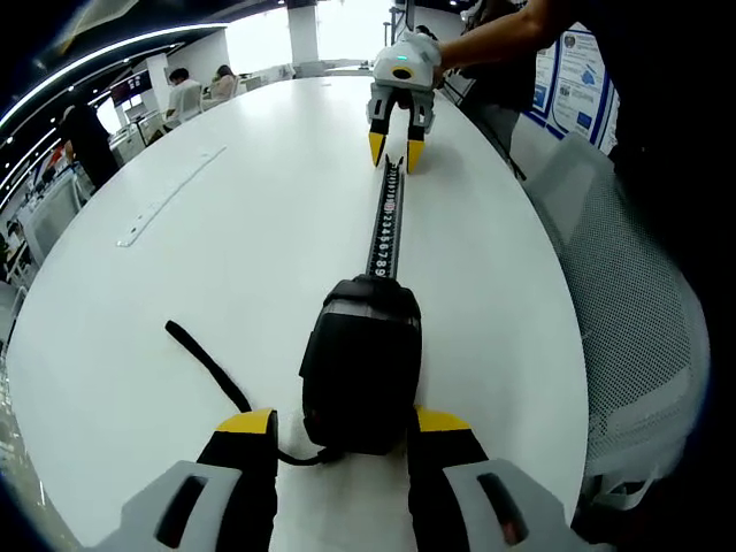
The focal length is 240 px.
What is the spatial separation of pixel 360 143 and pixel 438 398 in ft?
1.37

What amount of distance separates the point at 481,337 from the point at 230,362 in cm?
20.4

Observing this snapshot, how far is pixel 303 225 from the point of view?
0.823ft

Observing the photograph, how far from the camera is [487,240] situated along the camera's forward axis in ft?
0.81

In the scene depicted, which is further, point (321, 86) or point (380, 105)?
point (321, 86)

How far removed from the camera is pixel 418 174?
0.32 metres

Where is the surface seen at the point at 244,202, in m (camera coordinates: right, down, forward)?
(-0.144, -0.115, 0.279)

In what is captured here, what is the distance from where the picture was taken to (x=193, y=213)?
27.3 centimetres

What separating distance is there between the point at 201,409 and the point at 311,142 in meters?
0.45

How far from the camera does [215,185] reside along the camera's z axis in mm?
310

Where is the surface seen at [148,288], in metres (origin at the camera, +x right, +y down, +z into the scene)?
(-0.234, -0.004, 0.204)

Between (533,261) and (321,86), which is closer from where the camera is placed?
(533,261)

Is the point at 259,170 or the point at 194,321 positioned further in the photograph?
the point at 259,170

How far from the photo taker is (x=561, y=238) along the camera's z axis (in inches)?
11.11

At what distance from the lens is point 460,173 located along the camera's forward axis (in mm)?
336

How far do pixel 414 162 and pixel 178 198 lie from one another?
0.37m

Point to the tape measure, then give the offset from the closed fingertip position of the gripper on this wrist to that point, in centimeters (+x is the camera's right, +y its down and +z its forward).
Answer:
[362,362], offset (-0.1, -3.4, -3.5)

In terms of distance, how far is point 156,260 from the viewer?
0.23m
